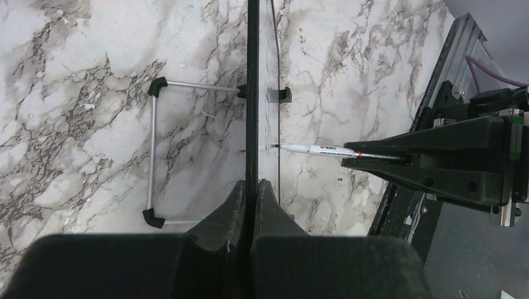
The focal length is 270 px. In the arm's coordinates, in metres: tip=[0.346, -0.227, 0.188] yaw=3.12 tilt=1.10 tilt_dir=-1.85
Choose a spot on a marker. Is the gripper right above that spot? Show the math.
Marker: pixel (342, 152)
Spot straight below the gripper: (192, 192)
Offset right in the picture ≈ 0.117 m
Offset up in the picture ≈ 0.036 m
Picture right, in the arm's axes = (cos(yaw), sin(yaw)) = (cos(3.12), sin(3.12)) = (-1.000, 0.022)
Picture up, in the arm's axes = (-sin(yaw), cos(yaw)) = (-0.022, -1.000)
Move = offset right * picture right + offset up * picture up = 0.117 * (-1.000, 0.022) + 0.036 * (-0.022, -1.000) = (-0.118, -0.033) m
Goal = tip + move = (0.346, -0.227) + (-0.118, -0.033) = (0.228, -0.260) m
Length of the move = sqrt((-0.118)^2 + (-0.033)^2) = 0.123 m
Lined up (within 0.02 m)? 0.123 >= 0.02, so no
